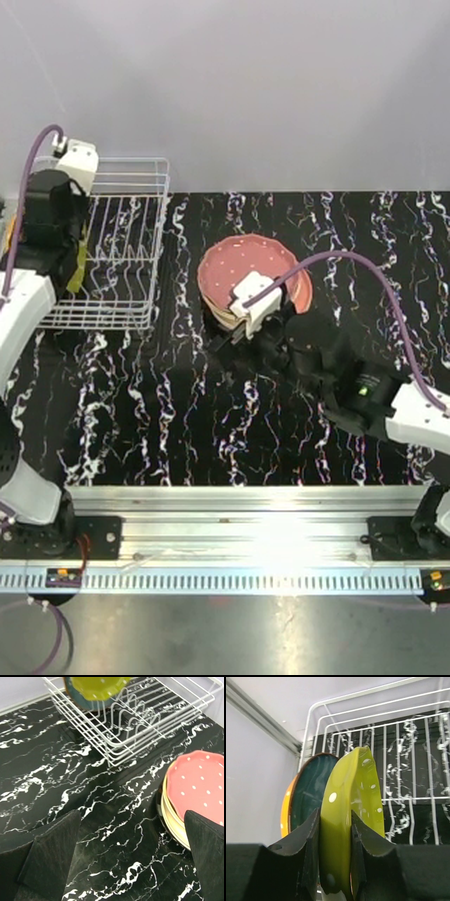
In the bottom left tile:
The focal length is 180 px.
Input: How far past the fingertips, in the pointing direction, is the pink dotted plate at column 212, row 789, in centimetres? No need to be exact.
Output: Around 17 centimetres
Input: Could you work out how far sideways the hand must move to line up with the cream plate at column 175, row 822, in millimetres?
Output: Right 81 millimetres
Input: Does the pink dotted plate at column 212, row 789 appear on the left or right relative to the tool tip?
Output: Right
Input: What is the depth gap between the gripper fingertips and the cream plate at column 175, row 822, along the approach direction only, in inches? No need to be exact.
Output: Around 4 inches
